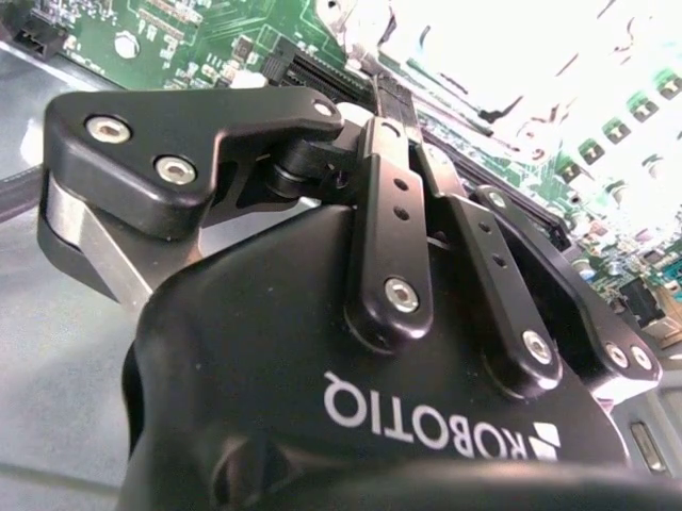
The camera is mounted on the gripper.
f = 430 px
The picture puts the spot at [584, 362] at a depth of 8.2 centimeters.
The picture puts the spot at [87, 170] at a depth of 6.5 centimeters.
The spot at [522, 164] has a depth from the camera of 16.7 centimeters.
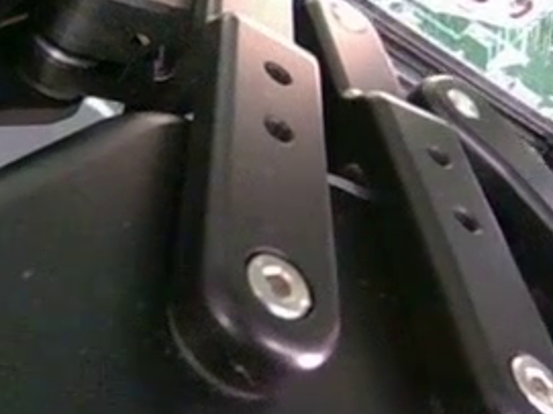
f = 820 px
The picture puts the spot at [125, 262] at a depth of 6.8 centimeters.
The picture puts the spot at [162, 153] at a depth of 8.2 centimeters.
The spot at [272, 43] has a depth from the camera of 9.8 centimeters.
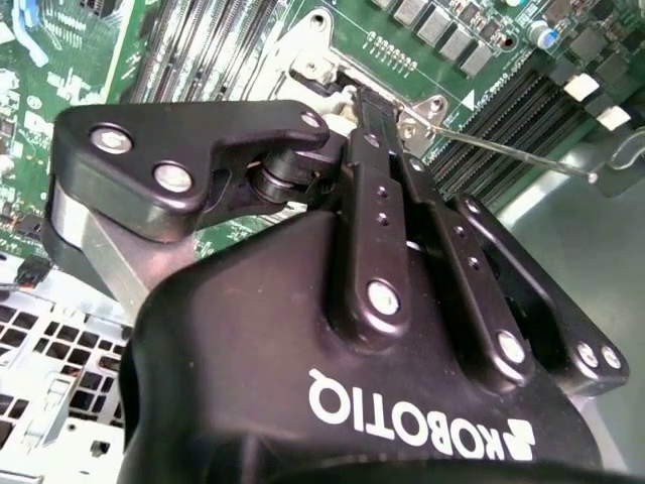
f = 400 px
The picture puts the spot at [94, 39] at a depth of 14.5 centimeters.
The picture puts the spot at [192, 228] at a depth of 7.4 centimeters.
The spot at [539, 345] has a depth from the camera of 8.6 centimeters.
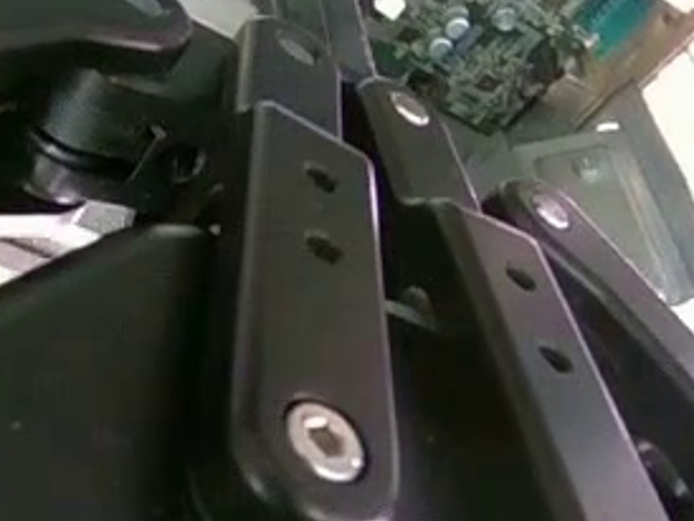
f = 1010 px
The picture puts the spot at [173, 46] at a depth of 10.3 centimeters.
The picture puts the spot at [236, 408] at a depth of 6.3 centimeters.
The spot at [130, 352] has a depth from the camera of 6.8 centimeters.
